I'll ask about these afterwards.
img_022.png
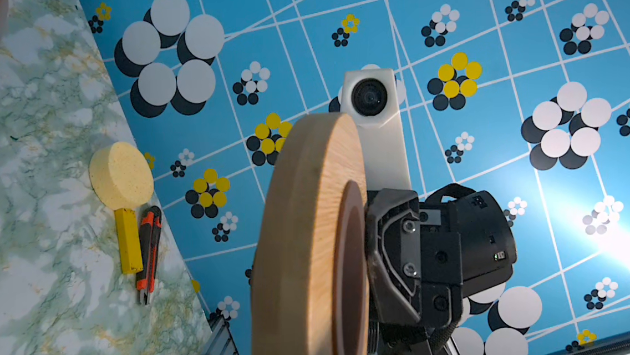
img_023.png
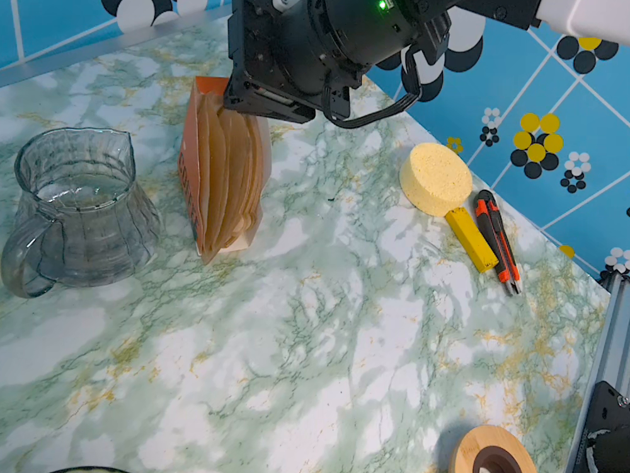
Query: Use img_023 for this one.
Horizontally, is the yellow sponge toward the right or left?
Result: Right.
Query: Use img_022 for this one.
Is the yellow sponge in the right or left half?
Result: Left.
